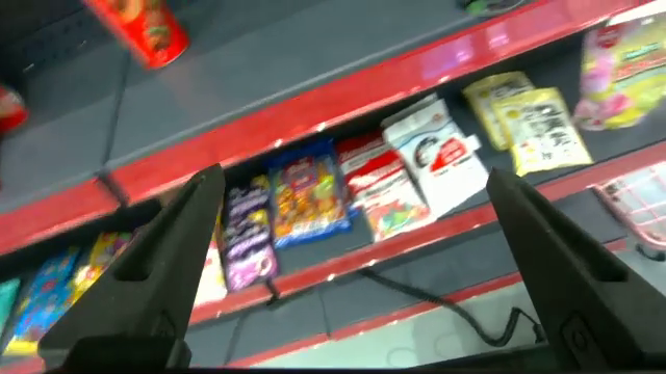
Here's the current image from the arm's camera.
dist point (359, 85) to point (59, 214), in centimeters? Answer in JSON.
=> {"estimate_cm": 37}
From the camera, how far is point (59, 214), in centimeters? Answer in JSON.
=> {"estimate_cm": 40}
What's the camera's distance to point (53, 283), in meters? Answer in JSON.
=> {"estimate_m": 0.86}
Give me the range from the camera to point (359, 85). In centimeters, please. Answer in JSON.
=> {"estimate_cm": 34}
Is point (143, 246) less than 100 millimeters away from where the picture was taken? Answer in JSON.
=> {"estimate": true}
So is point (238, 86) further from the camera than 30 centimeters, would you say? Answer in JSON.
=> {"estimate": true}
